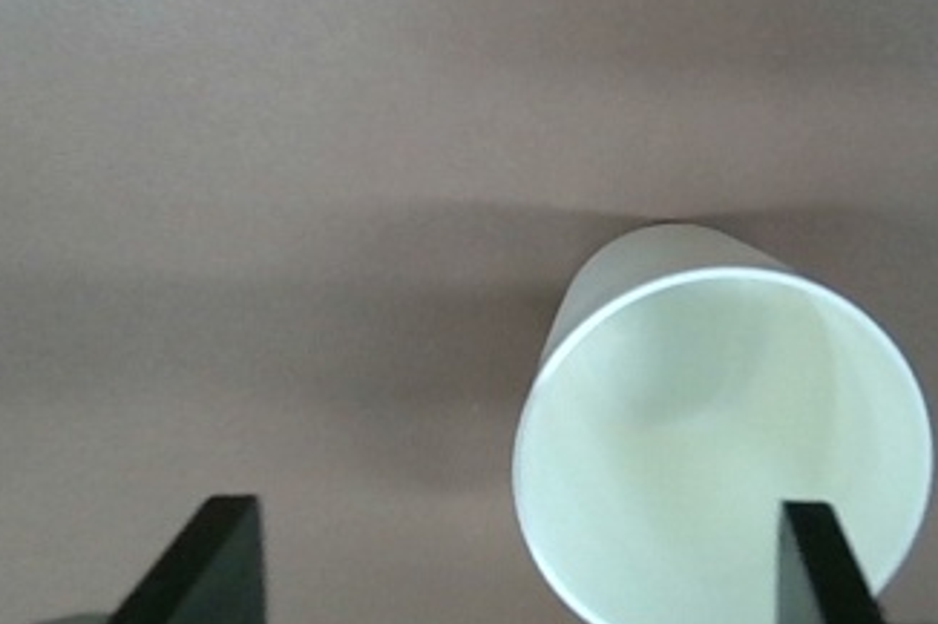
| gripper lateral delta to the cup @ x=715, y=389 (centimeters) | right: 4.2 |
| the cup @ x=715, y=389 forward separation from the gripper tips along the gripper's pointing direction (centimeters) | 11.9 |
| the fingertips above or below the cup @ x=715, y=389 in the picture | below |
